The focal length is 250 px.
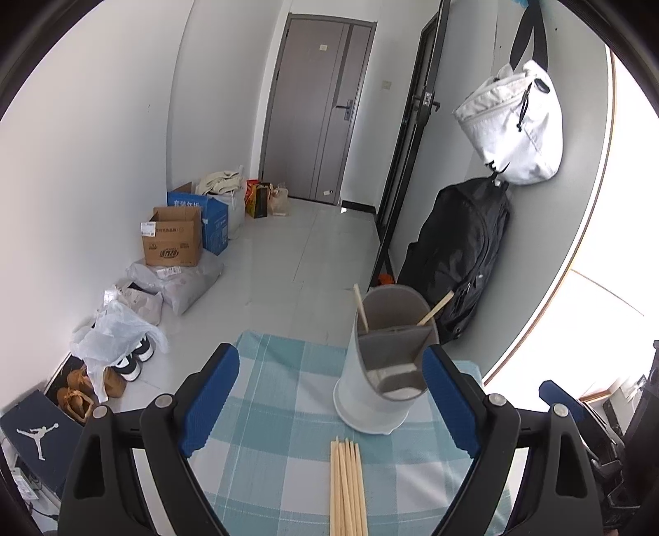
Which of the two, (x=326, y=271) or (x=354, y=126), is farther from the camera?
(x=354, y=126)

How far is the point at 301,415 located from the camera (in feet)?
1.017

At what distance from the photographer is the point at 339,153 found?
7.256 ft

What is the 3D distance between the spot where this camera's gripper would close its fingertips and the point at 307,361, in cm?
28.2

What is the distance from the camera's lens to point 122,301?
72.9 centimetres

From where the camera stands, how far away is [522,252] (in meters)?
0.420

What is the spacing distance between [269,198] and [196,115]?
914 mm

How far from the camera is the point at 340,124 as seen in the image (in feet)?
6.723

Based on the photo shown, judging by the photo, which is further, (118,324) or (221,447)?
(118,324)

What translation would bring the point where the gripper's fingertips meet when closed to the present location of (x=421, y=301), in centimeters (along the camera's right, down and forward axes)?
(11.5, -1.0, 16.9)

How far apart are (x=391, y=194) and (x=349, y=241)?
2.096 ft

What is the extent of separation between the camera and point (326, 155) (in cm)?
223.2

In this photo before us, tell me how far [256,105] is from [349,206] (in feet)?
4.524

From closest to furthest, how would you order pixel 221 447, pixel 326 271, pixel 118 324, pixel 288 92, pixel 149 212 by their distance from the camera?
1. pixel 221 447
2. pixel 118 324
3. pixel 149 212
4. pixel 326 271
5. pixel 288 92

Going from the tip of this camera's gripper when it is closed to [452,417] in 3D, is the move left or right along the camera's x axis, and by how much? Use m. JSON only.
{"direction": "right", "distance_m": 0.044}

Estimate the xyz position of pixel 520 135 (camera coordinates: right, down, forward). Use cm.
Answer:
(34.6, -26.3, 30.2)

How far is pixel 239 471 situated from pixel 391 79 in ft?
8.660

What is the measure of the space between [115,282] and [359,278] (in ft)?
4.097

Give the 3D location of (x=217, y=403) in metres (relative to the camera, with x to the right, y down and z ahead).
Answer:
(-0.042, 0.046, 0.082)

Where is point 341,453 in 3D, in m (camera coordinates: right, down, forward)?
(0.016, 0.217, 0.268)

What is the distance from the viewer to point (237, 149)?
1836mm

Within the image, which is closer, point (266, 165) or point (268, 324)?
point (268, 324)

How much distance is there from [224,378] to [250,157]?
254.6 cm

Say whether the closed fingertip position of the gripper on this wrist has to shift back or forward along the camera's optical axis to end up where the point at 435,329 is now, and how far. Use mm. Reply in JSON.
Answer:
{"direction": "forward", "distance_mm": 159}

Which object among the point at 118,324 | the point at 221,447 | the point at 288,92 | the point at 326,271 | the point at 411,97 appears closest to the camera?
the point at 221,447

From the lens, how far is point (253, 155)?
2.198m

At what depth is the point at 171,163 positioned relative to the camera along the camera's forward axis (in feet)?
3.399
